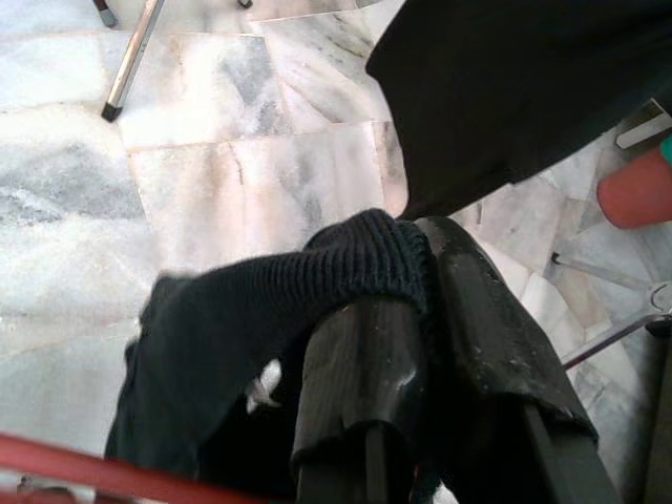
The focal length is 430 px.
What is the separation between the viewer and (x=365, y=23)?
1.177 meters

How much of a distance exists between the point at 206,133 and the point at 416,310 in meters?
0.918

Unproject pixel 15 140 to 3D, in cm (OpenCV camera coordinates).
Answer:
(-57.5, -18.8, 75.8)

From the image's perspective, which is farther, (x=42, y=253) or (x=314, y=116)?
(x=314, y=116)

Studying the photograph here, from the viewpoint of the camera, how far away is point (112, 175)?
2.645 ft

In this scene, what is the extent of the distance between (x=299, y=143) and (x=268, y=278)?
0.938m

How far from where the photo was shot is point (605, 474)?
2.59 inches

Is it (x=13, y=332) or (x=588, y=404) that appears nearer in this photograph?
(x=13, y=332)

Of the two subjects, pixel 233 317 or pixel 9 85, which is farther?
pixel 9 85

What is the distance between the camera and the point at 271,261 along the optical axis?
8.2cm

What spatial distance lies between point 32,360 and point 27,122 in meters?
0.429

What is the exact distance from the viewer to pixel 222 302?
3.69 inches

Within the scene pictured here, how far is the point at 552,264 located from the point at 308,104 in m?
0.808

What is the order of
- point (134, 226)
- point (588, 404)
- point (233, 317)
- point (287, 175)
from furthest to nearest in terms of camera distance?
point (588, 404) → point (287, 175) → point (134, 226) → point (233, 317)

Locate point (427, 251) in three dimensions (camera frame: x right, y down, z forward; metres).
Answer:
(0.016, 0.001, 0.074)

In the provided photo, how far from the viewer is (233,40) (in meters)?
0.989

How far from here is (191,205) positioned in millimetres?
848

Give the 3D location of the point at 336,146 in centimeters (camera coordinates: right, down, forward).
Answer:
(0.3, -23.7, 101.8)

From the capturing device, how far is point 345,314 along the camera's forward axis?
63 millimetres

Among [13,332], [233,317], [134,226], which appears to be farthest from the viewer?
[134,226]

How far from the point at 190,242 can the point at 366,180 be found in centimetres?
43.8

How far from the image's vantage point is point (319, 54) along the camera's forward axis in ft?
3.543

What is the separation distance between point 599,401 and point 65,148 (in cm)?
138.4
